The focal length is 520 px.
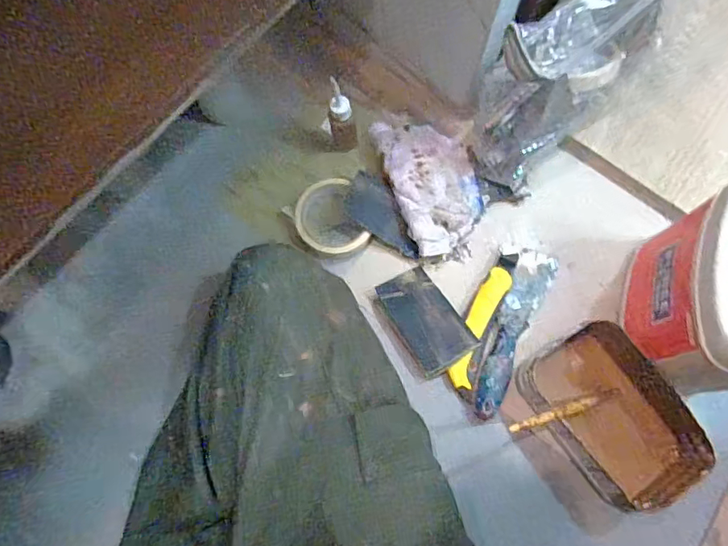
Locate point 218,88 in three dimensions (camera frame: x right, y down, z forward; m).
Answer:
(-0.180, -0.228, 0.645)

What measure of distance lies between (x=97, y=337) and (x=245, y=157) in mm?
291

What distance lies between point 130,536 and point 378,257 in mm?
398

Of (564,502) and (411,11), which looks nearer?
(564,502)

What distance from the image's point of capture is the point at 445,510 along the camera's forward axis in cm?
42.8

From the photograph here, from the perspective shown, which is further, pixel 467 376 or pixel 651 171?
pixel 651 171

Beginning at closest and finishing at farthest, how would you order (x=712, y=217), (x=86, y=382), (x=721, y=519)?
(x=712, y=217), (x=721, y=519), (x=86, y=382)

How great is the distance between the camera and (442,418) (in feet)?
1.922

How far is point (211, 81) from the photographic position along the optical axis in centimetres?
63.8

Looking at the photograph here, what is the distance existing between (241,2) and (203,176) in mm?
212

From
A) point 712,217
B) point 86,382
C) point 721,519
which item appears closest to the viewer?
point 712,217

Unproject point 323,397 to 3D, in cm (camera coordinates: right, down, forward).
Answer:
(-3.5, 10.6, 44.2)

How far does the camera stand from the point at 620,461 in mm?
564

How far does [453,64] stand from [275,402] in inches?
18.49

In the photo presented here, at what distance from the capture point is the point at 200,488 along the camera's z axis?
47.7cm

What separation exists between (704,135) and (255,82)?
575mm

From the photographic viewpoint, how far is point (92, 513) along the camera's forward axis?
0.601 meters

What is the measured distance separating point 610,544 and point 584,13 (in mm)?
529

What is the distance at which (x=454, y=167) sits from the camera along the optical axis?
648 mm

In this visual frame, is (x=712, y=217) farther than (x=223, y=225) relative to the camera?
No

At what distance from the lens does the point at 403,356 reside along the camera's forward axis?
0.603 meters

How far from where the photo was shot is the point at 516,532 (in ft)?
1.841

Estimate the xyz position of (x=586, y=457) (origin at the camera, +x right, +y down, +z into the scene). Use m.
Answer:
(0.245, 0.203, 0.573)
